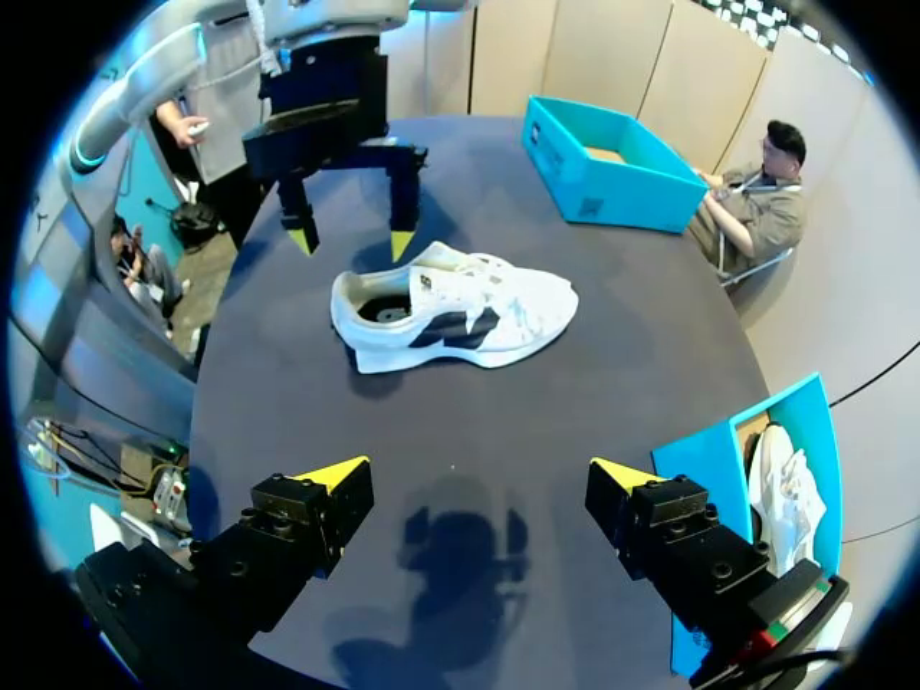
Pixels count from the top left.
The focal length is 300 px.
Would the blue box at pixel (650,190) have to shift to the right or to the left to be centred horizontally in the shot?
Left

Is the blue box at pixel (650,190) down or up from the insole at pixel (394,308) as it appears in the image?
Up

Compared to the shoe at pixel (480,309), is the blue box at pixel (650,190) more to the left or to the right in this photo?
Right

